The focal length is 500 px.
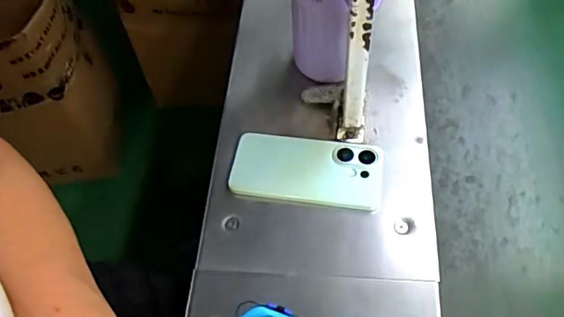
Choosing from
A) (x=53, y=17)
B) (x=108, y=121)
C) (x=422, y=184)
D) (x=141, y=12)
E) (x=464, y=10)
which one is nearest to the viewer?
(x=422, y=184)

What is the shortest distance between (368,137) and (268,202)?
13.8 centimetres

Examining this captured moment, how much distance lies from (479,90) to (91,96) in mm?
980

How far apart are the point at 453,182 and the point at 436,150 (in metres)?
0.044

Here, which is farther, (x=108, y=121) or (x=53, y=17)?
(x=108, y=121)

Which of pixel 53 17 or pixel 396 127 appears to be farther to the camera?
pixel 53 17

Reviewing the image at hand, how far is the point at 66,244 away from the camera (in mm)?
328

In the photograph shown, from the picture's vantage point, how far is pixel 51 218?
0.337 metres

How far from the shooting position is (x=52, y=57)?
3.357ft

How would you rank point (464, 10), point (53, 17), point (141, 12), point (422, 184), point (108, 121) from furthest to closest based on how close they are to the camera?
1. point (108, 121)
2. point (141, 12)
3. point (53, 17)
4. point (464, 10)
5. point (422, 184)

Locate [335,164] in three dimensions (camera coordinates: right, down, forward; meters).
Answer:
(0.059, 0.007, 0.546)

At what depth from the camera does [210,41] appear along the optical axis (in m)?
1.207

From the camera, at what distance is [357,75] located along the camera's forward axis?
1.628ft

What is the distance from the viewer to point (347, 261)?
49.2 cm

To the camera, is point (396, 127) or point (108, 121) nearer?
point (396, 127)

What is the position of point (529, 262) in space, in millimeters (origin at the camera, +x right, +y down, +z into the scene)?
(249, 105, 499)

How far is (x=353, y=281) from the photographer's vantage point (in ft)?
1.578

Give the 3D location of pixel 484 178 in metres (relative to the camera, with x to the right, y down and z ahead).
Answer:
(0.226, 0.022, 0.554)

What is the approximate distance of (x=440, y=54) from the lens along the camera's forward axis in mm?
666

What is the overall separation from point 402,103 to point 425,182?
113mm

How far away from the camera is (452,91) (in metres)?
0.632

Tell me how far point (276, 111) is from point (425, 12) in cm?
27.5

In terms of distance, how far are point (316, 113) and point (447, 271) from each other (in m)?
0.234
